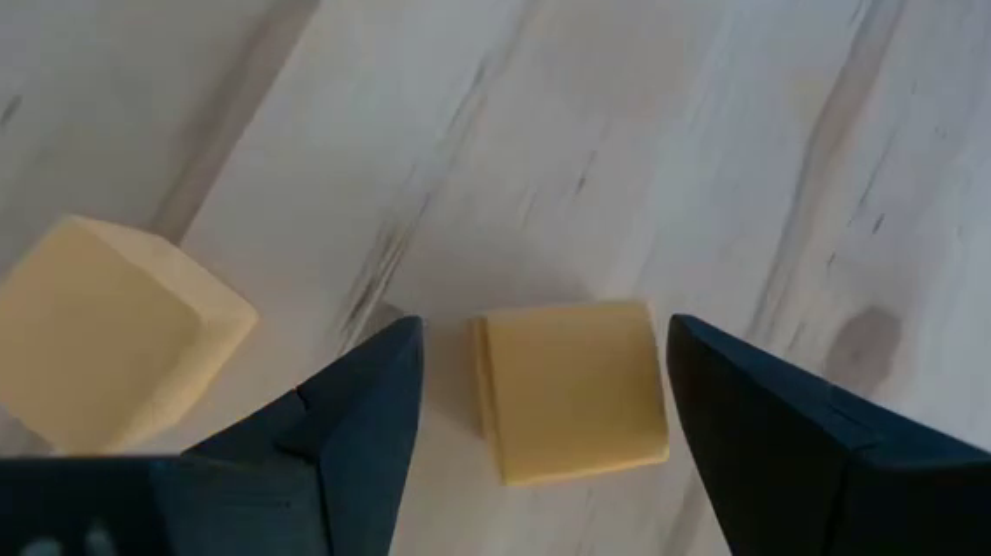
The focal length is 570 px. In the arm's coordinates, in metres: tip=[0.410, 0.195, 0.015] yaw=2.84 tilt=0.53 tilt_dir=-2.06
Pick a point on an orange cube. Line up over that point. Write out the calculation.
Orange cube: pixel (570, 385)
Going straight down, the gripper lands at: (553, 340)
Gap right in the picture ~ 0.001 m
Gap up in the picture ~ -0.008 m
Picture right, in the arm's axes = (cos(yaw), sin(yaw)) = (cos(2.84), sin(2.84)) = (-0.955, 0.297)
Picture up, in the arm's axes = (-sin(yaw), cos(yaw)) = (-0.297, -0.955)
Move = gap right * picture right + gap up * picture up = 0.001 * (-0.955, 0.297) + (-0.008) * (-0.297, -0.955) = (0.001, 0.008) m
New position = tip + move = (0.410, 0.195) + (0.001, 0.008) = (0.411, 0.203) m
Distance to move = sqrt(0.001**2 + 0.008**2) = 0.008 m
Lined up already (within 0.02 m)? 0.008 < 0.02, so yes
